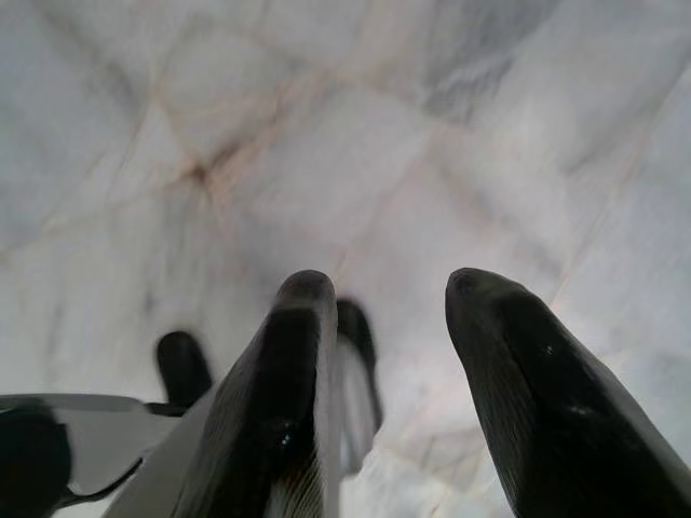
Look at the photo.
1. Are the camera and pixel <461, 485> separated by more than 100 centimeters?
no
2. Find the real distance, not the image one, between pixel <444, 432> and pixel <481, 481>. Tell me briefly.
Best guess: 8.7 centimeters.
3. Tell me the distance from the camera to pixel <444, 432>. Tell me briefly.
63.2 centimeters.
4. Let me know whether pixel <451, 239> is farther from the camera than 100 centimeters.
no
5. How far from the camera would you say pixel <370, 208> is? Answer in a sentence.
It's about 64.3 centimeters away.
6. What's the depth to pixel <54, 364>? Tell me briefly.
Looks like 69.9 centimeters.
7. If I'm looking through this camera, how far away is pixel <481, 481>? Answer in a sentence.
It's roughly 62.7 centimeters from the lens.
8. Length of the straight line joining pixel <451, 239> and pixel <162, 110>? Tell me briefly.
About 48.7 centimeters apart.
